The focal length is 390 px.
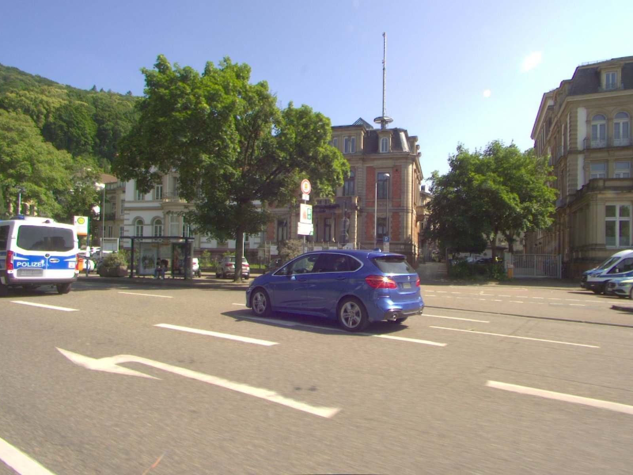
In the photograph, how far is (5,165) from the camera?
53680 millimetres

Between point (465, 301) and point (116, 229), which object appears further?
point (116, 229)

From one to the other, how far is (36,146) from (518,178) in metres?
63.4

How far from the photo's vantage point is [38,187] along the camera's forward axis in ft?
179

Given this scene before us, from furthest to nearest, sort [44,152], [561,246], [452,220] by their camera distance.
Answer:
[44,152]
[561,246]
[452,220]

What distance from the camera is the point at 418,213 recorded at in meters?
40.4

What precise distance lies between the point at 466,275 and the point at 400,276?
24652 mm

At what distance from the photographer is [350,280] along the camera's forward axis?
24.2 feet

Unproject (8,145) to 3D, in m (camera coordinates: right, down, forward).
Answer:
(-39.63, -11.35, 52.91)

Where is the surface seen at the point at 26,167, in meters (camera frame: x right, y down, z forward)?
(-38.32, -8.90, 54.09)

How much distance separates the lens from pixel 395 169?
3647cm

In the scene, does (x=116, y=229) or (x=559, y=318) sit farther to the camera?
(x=116, y=229)

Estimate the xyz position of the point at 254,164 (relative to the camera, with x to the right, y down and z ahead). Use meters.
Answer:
(-3.26, -3.72, 20.85)

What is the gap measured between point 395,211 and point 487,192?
967 centimetres

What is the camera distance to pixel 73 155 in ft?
208

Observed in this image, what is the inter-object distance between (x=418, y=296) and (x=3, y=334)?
7.34m

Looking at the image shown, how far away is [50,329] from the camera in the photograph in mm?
7372

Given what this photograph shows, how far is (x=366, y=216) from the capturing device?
37133mm

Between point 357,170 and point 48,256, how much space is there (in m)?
28.4

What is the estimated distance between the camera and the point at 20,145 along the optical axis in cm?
5359

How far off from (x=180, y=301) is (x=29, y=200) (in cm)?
7005

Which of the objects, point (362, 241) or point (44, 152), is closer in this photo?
point (362, 241)

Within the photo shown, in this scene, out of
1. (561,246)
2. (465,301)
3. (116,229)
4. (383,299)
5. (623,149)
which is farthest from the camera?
(116,229)
